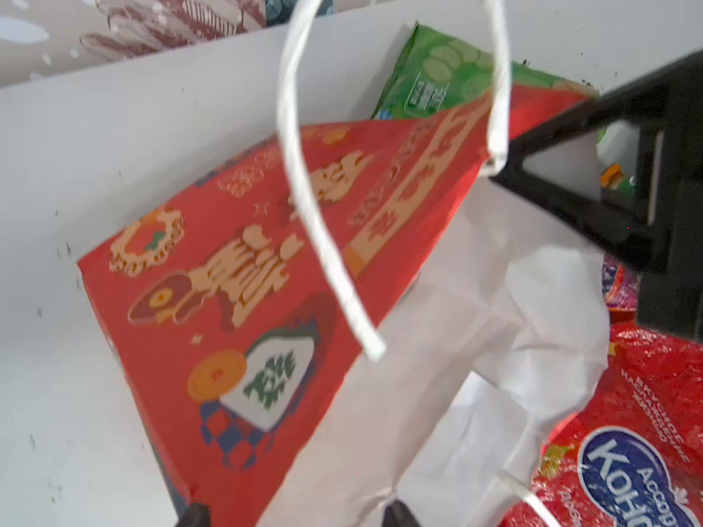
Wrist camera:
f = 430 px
Is the large red packet seen at <675, 520> more than 27 inches distant from the gripper fingertips along a straight line? Return a boolean.
false

For the paper bag seen at <246, 302> to end up at the large red packet seen at <675, 520>, does it shift right or left?
right

With the paper bag seen at <246, 302> as the fixed target, is the large red packet seen at <675, 520> moved down or up in the image?
up

